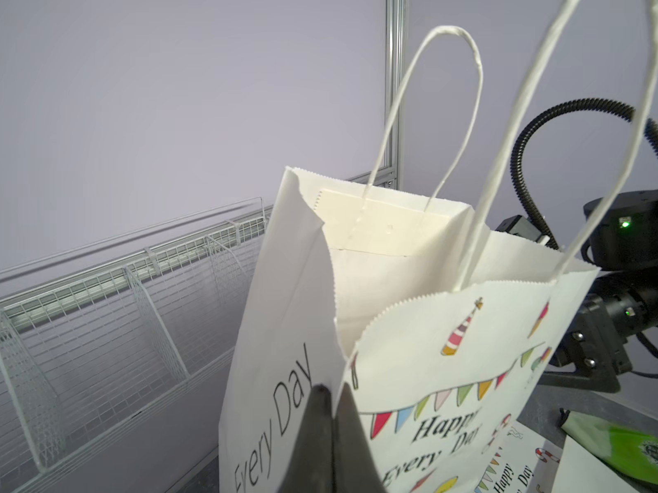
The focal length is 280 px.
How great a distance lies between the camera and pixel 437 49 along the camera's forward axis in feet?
2.033

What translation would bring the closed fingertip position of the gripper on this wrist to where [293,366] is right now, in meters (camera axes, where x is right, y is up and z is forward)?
(-0.012, 0.004, 0.015)

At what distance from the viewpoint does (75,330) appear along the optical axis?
347mm

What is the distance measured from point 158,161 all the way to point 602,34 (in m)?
0.716

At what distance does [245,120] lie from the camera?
451mm

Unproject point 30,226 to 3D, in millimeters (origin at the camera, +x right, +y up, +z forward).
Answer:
(-328, 21, 296)

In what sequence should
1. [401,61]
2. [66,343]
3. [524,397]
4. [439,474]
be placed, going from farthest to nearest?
1. [401,61]
2. [66,343]
3. [524,397]
4. [439,474]

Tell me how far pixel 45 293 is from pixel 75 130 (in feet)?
0.574

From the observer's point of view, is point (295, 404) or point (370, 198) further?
point (370, 198)

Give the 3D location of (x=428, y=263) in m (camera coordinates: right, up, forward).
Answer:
(0.086, -0.014, 0.242)

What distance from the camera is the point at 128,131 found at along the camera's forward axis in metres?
0.340

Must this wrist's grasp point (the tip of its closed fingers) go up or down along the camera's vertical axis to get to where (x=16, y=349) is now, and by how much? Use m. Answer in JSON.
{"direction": "down", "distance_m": 0.056}

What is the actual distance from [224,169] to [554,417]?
738mm

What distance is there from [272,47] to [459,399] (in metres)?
0.525

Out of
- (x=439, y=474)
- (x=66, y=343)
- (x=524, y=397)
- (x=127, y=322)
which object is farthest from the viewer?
(x=127, y=322)

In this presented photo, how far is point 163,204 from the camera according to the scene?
1.272 ft

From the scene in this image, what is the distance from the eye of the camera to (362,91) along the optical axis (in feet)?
2.130

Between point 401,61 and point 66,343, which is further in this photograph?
point 401,61

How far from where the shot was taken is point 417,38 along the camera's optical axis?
0.638 metres

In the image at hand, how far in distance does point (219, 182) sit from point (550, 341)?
1.437ft

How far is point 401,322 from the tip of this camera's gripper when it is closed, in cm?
3.7

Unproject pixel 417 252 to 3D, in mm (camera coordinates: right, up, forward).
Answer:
(76, -5, 238)

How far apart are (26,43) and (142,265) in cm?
24.3

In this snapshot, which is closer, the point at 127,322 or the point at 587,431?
the point at 127,322

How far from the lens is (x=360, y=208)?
8.31 inches

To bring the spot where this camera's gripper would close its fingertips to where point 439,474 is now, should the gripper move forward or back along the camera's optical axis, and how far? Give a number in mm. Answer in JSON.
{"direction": "forward", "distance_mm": 71}

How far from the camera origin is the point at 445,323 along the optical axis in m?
0.108
